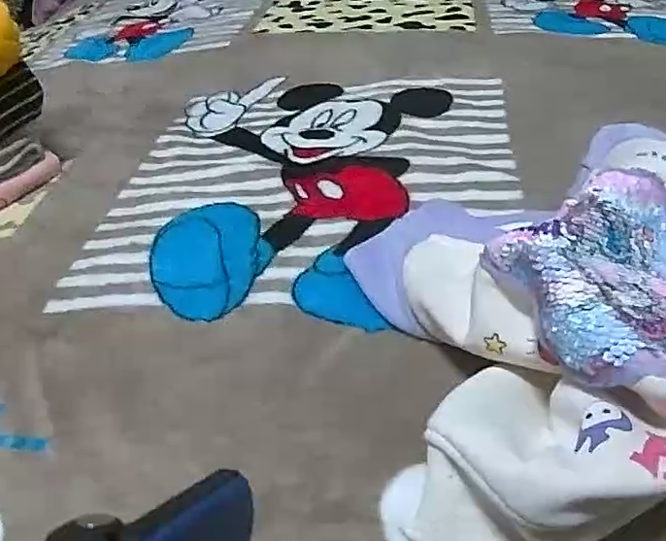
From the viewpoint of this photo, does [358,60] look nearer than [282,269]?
No

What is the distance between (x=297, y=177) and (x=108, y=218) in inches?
5.66

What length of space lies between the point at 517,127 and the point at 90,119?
1.356 ft

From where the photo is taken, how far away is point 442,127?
56.9 cm

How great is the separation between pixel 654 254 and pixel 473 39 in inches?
19.17

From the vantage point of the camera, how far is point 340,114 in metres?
0.614

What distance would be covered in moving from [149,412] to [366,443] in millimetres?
112

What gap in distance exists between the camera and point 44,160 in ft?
1.920

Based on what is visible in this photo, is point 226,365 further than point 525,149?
No

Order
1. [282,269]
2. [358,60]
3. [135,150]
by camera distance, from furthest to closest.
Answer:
[358,60], [135,150], [282,269]

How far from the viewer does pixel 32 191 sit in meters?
0.583

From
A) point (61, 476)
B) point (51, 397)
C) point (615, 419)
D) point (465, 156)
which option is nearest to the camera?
point (615, 419)

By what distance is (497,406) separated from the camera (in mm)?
285

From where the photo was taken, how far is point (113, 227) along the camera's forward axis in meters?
0.503

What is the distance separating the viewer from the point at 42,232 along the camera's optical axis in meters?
0.514

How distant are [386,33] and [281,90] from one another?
179 mm

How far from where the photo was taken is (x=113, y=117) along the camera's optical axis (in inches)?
26.88

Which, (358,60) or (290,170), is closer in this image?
(290,170)

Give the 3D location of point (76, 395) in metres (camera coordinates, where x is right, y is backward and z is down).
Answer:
(-0.139, -0.365, 0.063)

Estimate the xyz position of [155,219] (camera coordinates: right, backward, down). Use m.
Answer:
(-0.126, -0.502, -0.036)

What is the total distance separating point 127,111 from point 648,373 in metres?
0.580

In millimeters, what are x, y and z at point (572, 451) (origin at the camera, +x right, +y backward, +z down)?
(86, -248, 66)

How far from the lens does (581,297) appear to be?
0.872ft
